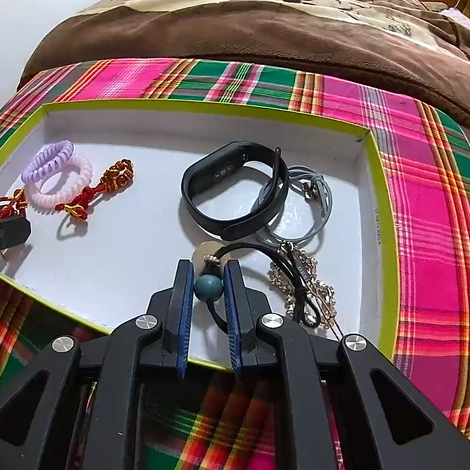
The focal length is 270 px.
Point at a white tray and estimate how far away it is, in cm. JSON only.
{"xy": [98, 271], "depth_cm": 14.4}
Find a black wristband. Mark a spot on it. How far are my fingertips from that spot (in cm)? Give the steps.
Where the fingertips would meet: pixel (208, 275), depth ≈ 12.9 cm
Black wristband: pixel (224, 162), depth ≈ 16.4 cm
Ahead = object depth - fingertip depth = 16.4 - 12.9 = 3.5 cm
Right of the fingertips ≈ 1.0 cm
Down from the fingertips ≈ -6.0 cm
Straight-line distance = √(ahead² + right² + down²) = √(3.5² + 1.0² + (-6.0)²) = 7.0 cm
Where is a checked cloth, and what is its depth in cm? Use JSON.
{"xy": [209, 425], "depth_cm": 9.2}
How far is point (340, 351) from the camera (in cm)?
6.4
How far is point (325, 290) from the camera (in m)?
0.119
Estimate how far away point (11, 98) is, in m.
0.318
